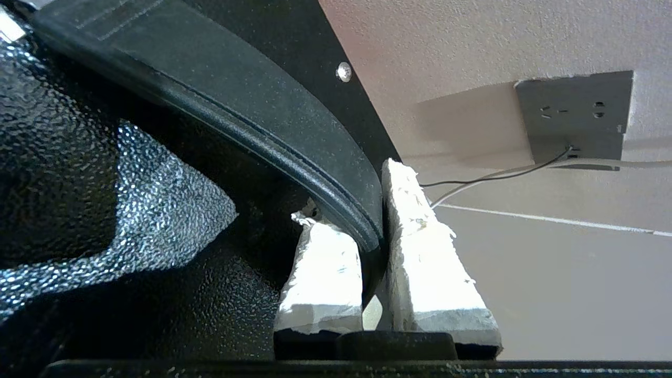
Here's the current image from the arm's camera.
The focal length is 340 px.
depth from camera for pixel (560,76)
Roughly is fine.
Answer: approximately 30 centimetres
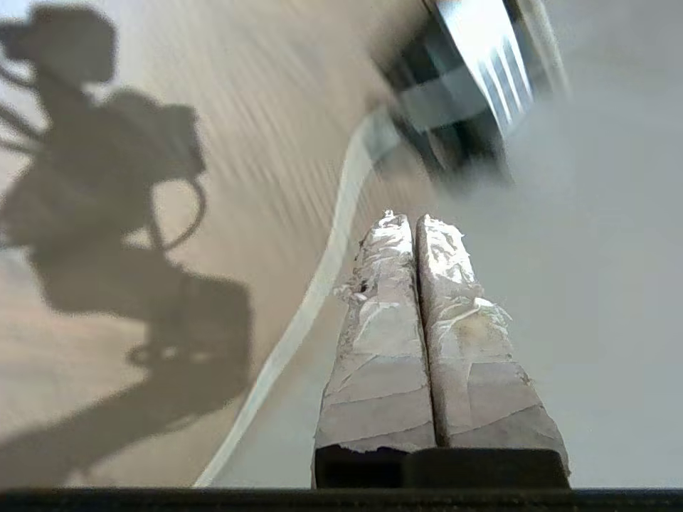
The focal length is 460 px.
depth from camera for pixel (153,38)
Roughly is fine.
Answer: approximately 40 centimetres
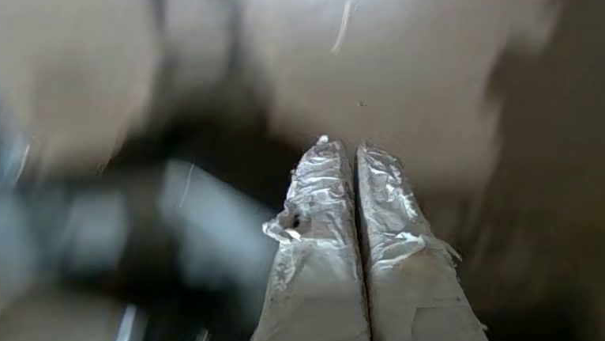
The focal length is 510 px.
depth from camera for pixel (204,38)
Roughly is fine.
Answer: approximately 65 centimetres
